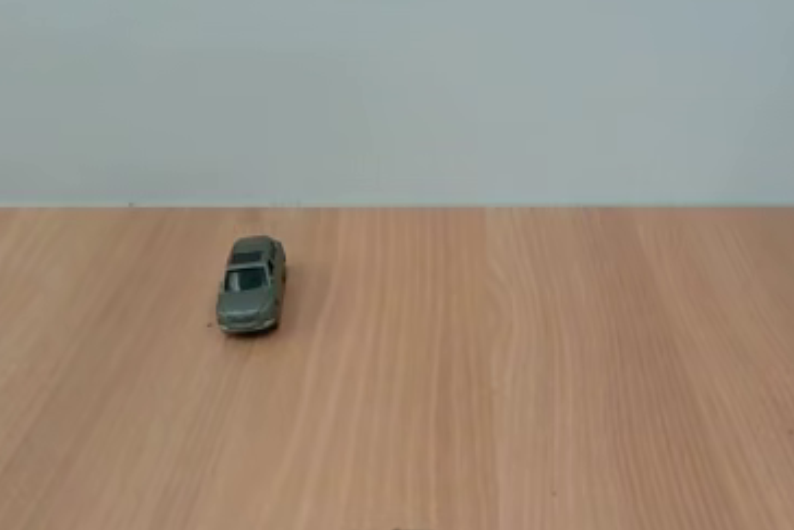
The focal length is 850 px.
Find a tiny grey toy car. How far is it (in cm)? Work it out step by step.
Location: (256, 273)
Edge pixels: (224, 280), (283, 292)
Size in the image = √((283 - 224)² + (292 - 280)²) = 60 px
Physical size ≈ 2.7 cm
Distance from the camera = focal length · physical size / size in the image = 850 · 2.7 / 60 = 38.2 cm
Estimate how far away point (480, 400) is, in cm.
34.5
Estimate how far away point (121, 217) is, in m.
0.472
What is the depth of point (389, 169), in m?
0.474
